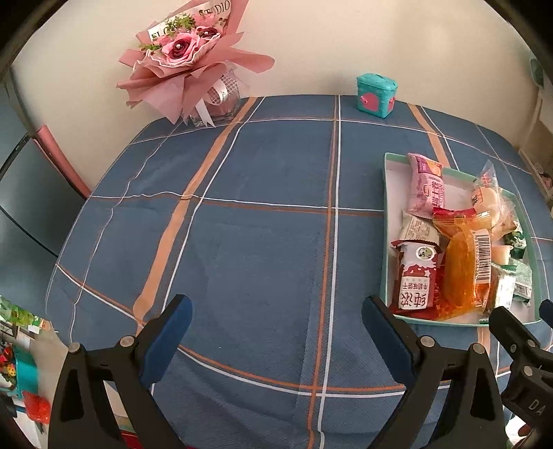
Q: Out of the teal box at (376, 94) and the pink flower bouquet at (188, 65), which is closer in?
A: the pink flower bouquet
Q: How far is the red-and-white carton at (416, 278) away from the teal box at (376, 94)?
A: 381 mm
Q: Estimate how far from the lens the red-and-white carton at (416, 278) is.
A: 167 mm
Q: Depth of the pink roll packet at (427, 184) from the viewer?
A: 216 mm
Q: Say the depth of the point at (338, 328).
A: 191 mm
Q: Identify whichever of the point at (167, 84) and the point at (353, 274) lies farther from the camera.
A: the point at (167, 84)
